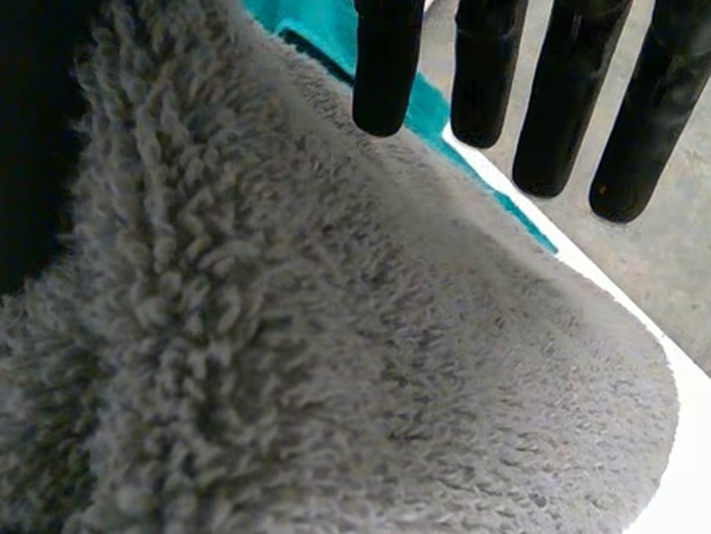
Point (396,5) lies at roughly 5.5 in from the camera.
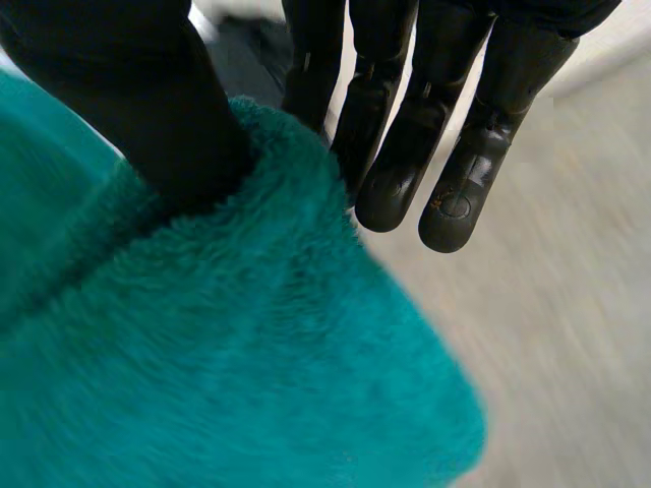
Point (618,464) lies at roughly 18.6 in from the camera.
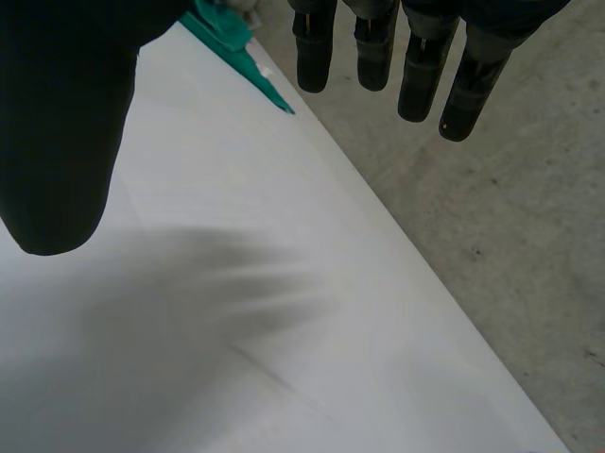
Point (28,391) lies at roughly 4.8 in from the camera.
